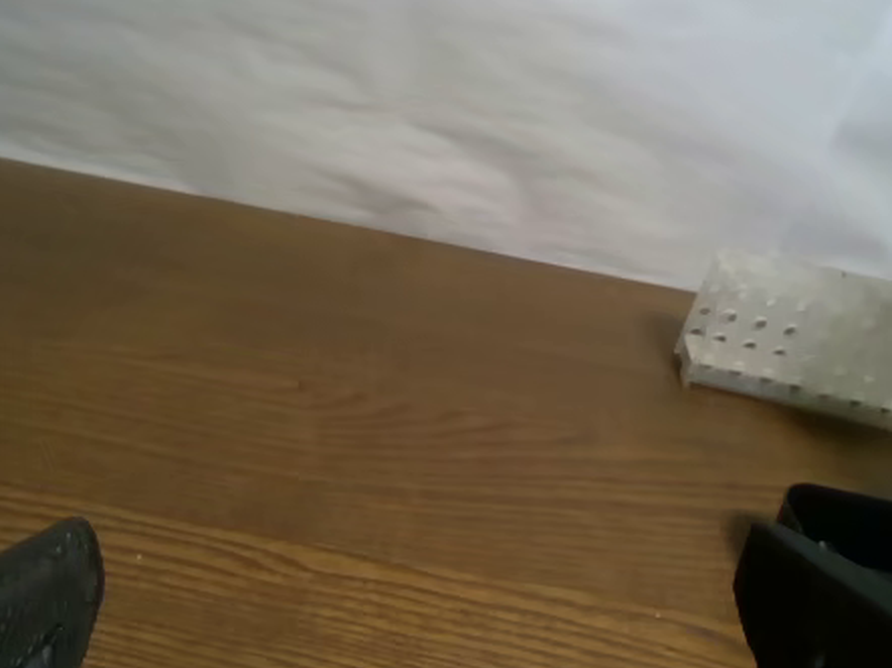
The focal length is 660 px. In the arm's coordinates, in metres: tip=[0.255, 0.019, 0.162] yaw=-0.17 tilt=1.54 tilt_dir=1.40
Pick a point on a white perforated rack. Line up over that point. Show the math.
White perforated rack: at (802, 329)
Going straight down, the gripper lands: below the image
Error right in the image ≈ 0.269 m
Error up in the image ≈ 0.342 m
Image right, in the arm's axes = (cos(yaw), sin(yaw)) = (cos(-0.17), sin(-0.17)) = (0.986, -0.169)
Image up, in the arm's axes = (-sin(yaw), cos(yaw)) = (0.169, 0.986)
Move = error right × image right + error up × image up = 0.269 × (0.986, -0.169) + 0.342 × (0.169, 0.986) = (0.323, 0.292) m
Target = tip + move = (0.255, 0.019) + (0.323, 0.292) = (0.578, 0.311) m
Distance to move = √(0.323² + 0.292²) = 0.435 m
Lined up before the move (within 0.02 m)? 0.435 ≥ 0.02, so no
